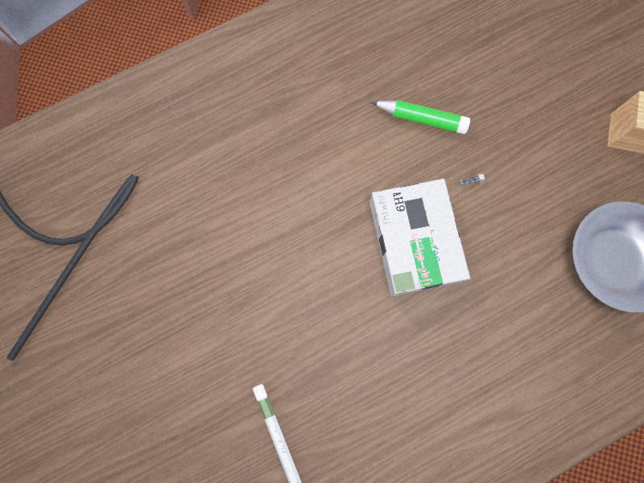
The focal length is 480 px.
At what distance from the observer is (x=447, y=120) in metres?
0.429

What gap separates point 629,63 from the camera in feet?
1.487

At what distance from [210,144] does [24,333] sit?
22.8 centimetres

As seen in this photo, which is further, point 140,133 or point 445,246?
point 140,133

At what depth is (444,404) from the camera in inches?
15.56

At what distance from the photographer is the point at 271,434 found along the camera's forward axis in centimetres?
38.5

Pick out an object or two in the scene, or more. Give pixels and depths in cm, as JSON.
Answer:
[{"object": "marker", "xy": [425, 115], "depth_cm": 43.0}, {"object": "bolt", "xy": [472, 179], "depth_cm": 42.6}, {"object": "box", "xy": [418, 237], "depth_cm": 39.4}]

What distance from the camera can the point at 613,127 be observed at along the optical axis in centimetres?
43.2

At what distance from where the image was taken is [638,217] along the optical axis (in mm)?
407

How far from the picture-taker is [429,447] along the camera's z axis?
0.389m

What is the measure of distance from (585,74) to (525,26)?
0.073 meters

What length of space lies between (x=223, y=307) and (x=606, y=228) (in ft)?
1.119

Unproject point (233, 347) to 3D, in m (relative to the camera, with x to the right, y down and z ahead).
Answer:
(-0.075, 0.090, 0.406)

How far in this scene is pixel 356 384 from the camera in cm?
39.9

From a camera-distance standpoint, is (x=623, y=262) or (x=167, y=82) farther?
(x=167, y=82)

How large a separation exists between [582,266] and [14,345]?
487 mm

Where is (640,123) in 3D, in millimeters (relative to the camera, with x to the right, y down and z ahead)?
(264, -98, 396)

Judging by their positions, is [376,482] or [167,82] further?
[167,82]
